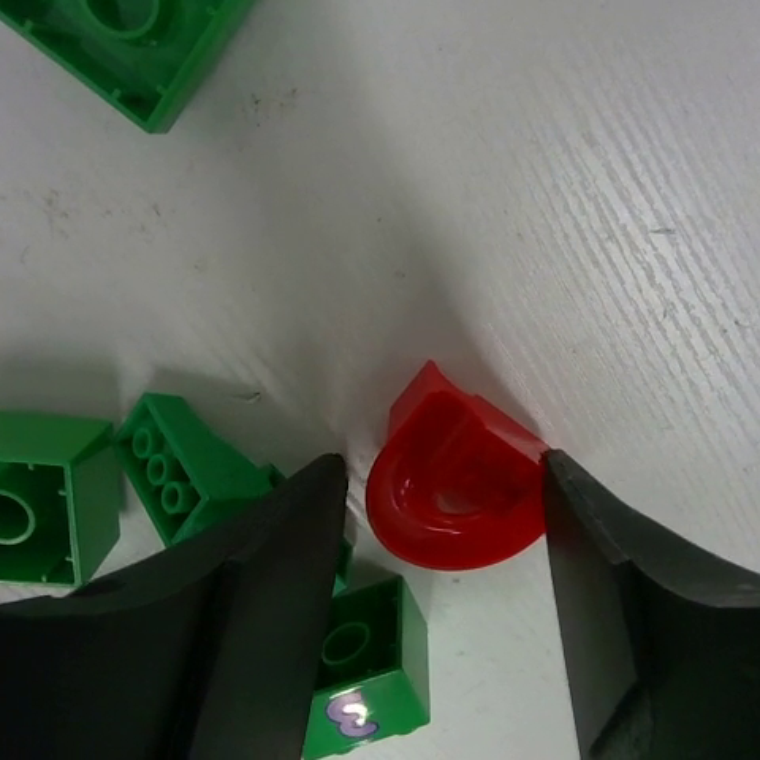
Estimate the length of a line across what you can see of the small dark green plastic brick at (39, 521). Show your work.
Actual span: about 3.6 cm
Edges: (39, 414), (39, 583)
Span in the image = 583 - 414 = 169 px
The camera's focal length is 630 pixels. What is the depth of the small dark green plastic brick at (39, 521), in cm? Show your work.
Distance from the camera = focal length * actual span / span in the image = 630 * 3.6 / 169 = 13.4 cm
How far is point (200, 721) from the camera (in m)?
0.066
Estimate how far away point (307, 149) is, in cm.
12.5
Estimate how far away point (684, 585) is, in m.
0.071
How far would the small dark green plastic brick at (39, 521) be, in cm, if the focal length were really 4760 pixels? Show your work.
Distance from the camera = focal length * actual span / span in the image = 4760 * 3.6 / 169 = 101.4 cm
